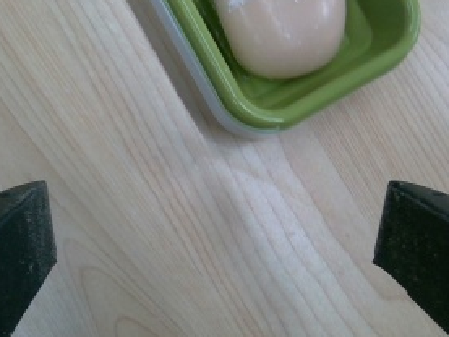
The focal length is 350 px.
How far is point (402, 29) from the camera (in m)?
0.146
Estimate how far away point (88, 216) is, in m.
0.166
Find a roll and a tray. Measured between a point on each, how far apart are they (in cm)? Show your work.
Roll: at (282, 26), depth: about 13.8 cm
Tray: at (373, 57), depth: about 14.5 cm
Difference in the image plane: about 4.1 cm
Depth difference = 14.5 - 13.8 = 0.7 cm
Distance = sqrt(difference in the image plane^2 + depth difference^2) = sqrt(4.1^2 + 0.7^2) = 4.2 cm
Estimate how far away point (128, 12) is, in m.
0.167
